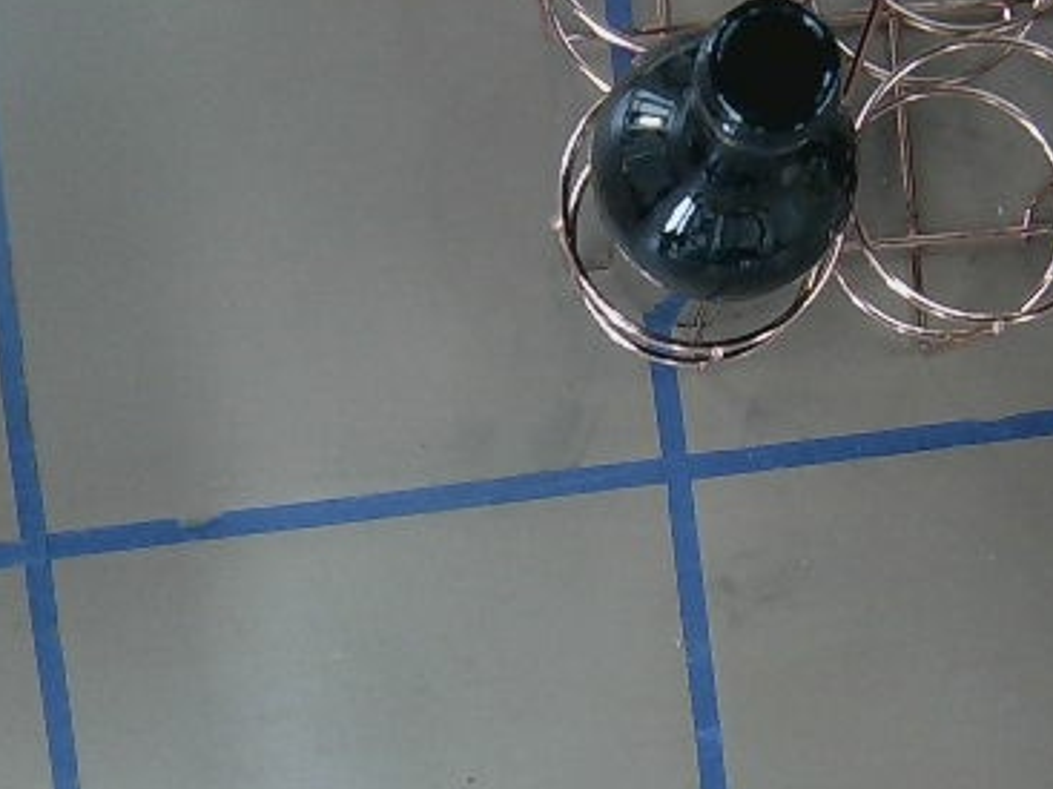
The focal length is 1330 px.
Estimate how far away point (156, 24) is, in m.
0.500
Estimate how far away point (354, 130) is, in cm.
50.4
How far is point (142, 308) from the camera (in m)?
0.503
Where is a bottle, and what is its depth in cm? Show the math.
Location: (764, 213)
Endpoints: (675, 40), (795, 279)
Size in pixels = sqrt((795 - 675)^2 + (279 - 40)^2) = 267 px
Actual size: about 6.7 cm
Depth = focal length * actual size / size in pixels = 1330 * 6.7 / 267 = 33.4 cm
